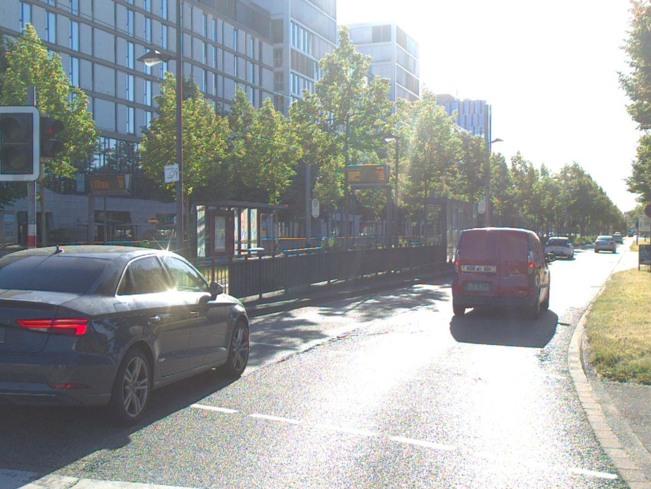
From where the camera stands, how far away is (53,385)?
549cm

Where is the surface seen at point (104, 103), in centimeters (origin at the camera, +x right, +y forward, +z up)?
(-1977, 7278, 1200)

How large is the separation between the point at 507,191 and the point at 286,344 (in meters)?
43.0

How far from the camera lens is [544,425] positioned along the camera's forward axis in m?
7.02

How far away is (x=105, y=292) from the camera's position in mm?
6349

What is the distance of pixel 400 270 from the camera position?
28.9 meters

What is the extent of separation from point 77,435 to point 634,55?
27.3 metres

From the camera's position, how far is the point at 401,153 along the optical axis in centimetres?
3395

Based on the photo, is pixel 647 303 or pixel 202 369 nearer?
pixel 202 369

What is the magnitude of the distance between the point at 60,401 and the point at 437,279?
25371mm

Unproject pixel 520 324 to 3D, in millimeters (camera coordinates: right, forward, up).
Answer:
(3652, 15287, -1435)

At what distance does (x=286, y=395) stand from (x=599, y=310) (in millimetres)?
10036

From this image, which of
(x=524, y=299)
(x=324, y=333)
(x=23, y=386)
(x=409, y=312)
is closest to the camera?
(x=23, y=386)

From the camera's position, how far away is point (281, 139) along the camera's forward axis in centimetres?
4747

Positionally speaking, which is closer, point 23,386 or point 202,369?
point 23,386

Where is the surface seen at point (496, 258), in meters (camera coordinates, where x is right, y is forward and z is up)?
(3.33, 15.95, -0.25)

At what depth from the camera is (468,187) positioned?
41998 millimetres

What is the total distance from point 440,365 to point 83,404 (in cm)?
536

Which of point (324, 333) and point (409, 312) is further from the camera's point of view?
point (409, 312)

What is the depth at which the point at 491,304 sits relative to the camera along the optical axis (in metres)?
15.9

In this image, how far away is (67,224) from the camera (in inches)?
2677

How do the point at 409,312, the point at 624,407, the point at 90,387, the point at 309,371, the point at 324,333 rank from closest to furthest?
the point at 90,387
the point at 624,407
the point at 309,371
the point at 324,333
the point at 409,312

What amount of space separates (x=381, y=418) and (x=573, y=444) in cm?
168
